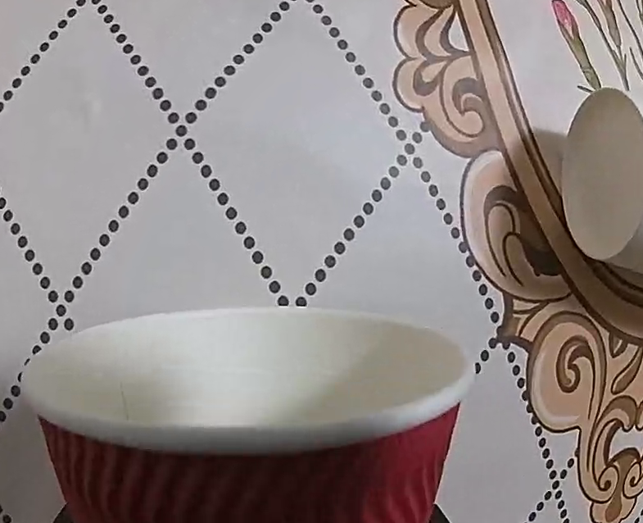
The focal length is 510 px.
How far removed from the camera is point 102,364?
0.129 metres

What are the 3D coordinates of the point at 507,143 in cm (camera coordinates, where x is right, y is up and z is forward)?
(6.3, 4.2, 15.9)

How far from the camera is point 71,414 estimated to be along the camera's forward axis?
0.062 m

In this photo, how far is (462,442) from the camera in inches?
5.99

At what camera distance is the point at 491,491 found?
0.503ft

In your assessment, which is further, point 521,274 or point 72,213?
point 521,274

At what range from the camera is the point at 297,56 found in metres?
0.149

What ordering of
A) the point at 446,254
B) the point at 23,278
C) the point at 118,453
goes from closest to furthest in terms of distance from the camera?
the point at 118,453 < the point at 23,278 < the point at 446,254

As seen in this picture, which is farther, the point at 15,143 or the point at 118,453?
the point at 15,143

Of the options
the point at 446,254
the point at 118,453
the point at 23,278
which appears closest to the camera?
the point at 118,453

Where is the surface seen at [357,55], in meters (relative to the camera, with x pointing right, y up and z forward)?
(0.013, 0.066, 0.152)

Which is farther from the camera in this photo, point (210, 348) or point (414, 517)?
point (210, 348)

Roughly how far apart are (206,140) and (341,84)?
0.045 m

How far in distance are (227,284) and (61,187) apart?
0.191 feet

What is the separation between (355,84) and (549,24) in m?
0.088

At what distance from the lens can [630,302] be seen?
166 mm

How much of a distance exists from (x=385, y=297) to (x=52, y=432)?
104 mm

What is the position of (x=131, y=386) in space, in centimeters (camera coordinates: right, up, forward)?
(-5.3, -3.4, 13.0)

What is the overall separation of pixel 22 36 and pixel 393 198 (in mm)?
131

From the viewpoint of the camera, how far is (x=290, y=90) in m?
0.148

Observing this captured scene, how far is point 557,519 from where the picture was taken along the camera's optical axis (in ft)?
0.520

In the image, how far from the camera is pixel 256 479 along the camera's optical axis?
2.30 inches

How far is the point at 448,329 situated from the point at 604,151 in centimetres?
7.6
